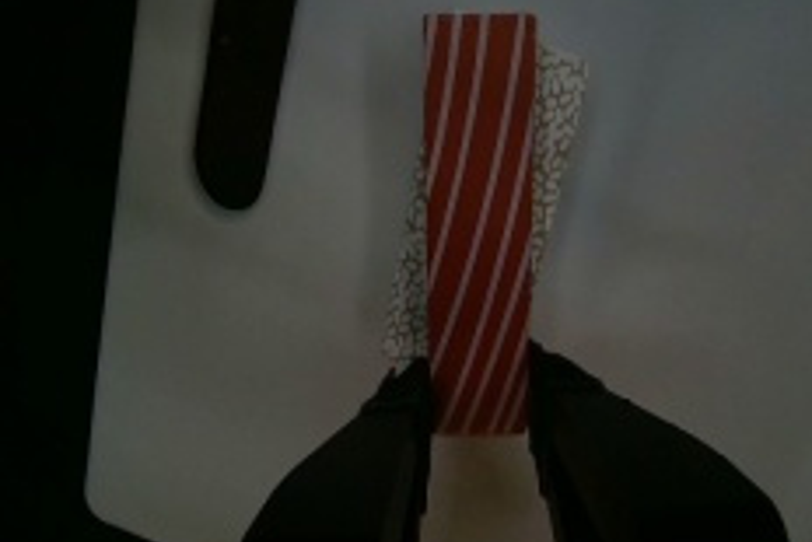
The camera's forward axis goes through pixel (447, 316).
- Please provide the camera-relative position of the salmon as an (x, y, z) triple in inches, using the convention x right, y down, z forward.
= (0.3, -0.8, 5.1)
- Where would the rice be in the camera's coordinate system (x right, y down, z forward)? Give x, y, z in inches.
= (1.1, -1.2, 5.6)
